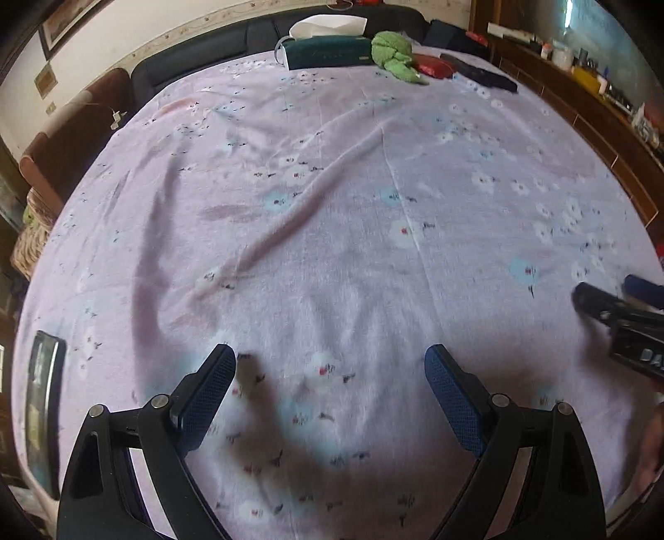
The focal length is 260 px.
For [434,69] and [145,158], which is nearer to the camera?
[145,158]

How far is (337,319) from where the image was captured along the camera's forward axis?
129 mm

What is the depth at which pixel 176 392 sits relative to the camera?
0.07 m

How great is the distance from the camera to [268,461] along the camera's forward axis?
96 millimetres

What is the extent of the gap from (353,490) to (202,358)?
0.10m

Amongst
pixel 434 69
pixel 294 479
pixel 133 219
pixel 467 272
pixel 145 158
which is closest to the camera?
pixel 294 479

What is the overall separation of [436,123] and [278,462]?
0.31 meters

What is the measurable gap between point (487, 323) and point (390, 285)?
0.199 ft

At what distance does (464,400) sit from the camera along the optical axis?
0.07m

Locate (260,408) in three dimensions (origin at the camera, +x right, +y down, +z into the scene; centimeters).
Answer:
(-3.4, 6.4, 10.9)

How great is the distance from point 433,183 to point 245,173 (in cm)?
15.0

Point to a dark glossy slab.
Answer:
(44, 411)

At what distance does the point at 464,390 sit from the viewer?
0.242 ft

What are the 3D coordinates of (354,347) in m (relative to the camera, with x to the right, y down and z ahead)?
(0.012, 0.035, 0.122)

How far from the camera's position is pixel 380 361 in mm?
118

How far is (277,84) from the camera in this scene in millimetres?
293

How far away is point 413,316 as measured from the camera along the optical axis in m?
0.13

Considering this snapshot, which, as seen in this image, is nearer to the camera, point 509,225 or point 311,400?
point 311,400
